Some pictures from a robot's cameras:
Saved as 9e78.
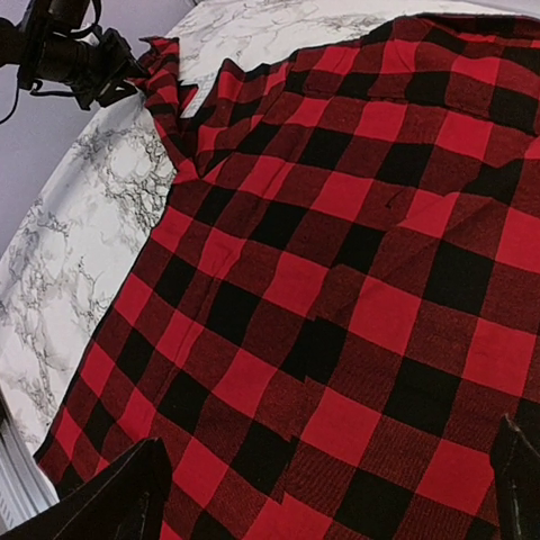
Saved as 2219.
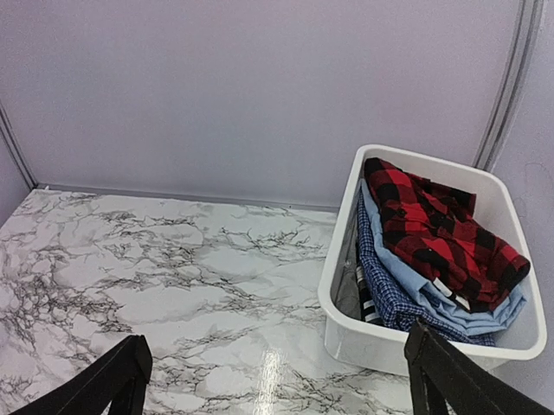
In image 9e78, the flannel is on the right.
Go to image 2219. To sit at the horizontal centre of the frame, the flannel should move left.
